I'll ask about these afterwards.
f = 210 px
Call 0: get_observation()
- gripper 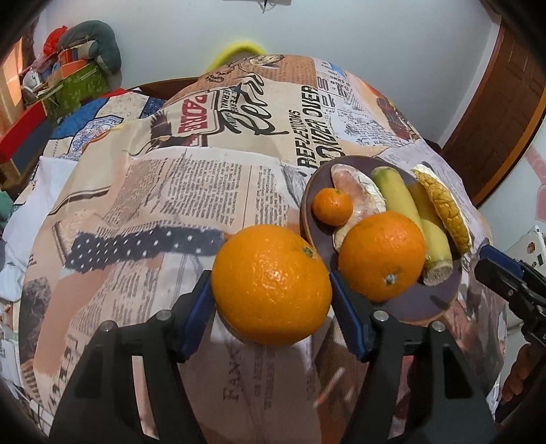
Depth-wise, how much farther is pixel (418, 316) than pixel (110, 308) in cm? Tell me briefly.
Around 2.9 centimeters deeper.

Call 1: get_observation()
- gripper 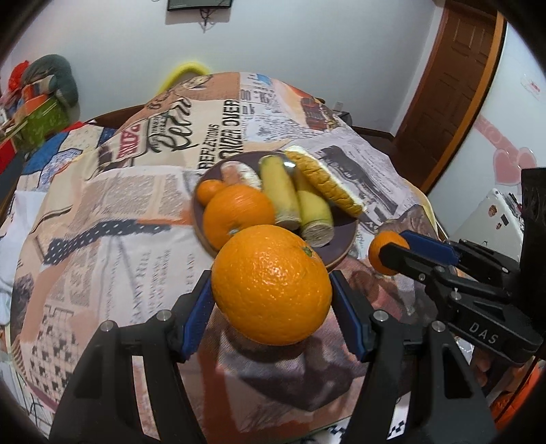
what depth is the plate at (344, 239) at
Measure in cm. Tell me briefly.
Approximately 21.9 centimeters.

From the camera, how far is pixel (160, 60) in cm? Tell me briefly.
Estimated at 91.4 centimeters.

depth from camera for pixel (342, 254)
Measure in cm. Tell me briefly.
Around 20.2 centimeters.

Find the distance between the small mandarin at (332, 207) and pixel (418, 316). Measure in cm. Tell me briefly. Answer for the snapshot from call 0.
Close to 12.0 centimeters.

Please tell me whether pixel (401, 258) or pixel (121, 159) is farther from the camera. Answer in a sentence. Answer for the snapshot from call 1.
That's pixel (121, 159).

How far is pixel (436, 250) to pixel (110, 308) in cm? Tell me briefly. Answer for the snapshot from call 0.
Estimated: 26.5 centimeters.

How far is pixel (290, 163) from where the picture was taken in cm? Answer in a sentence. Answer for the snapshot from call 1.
That's 28.7 centimeters.

